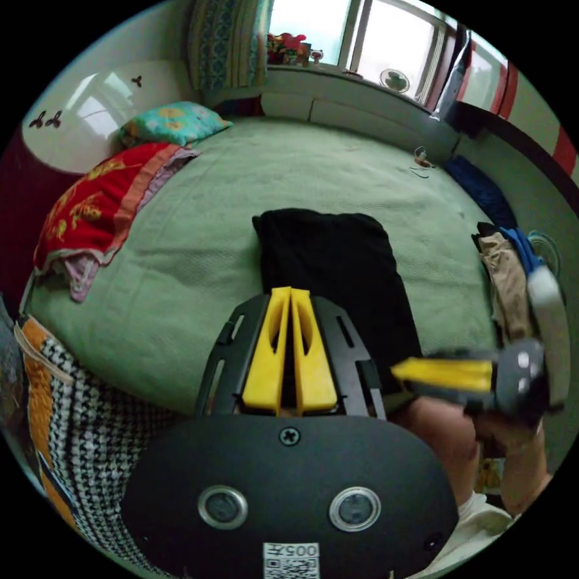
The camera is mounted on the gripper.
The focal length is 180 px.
The estimated depth of the spot at pixel column 203, row 320 from the camera is 304 mm.
Between the spot at pixel column 318, row 170 and the spot at pixel column 326, row 232, the nearer to the camera turns out to be the spot at pixel column 326, row 232.
The spot at pixel column 415, row 211 is at a depth of 558 mm.
The spot at pixel column 326, row 232 and the spot at pixel column 318, row 170 sit about 384 mm from each other.
The depth at the spot at pixel column 360, row 290 is 339 mm.
The distance of the spot at pixel column 415, row 211 from the spot at pixel column 203, row 320 is about 779 mm.
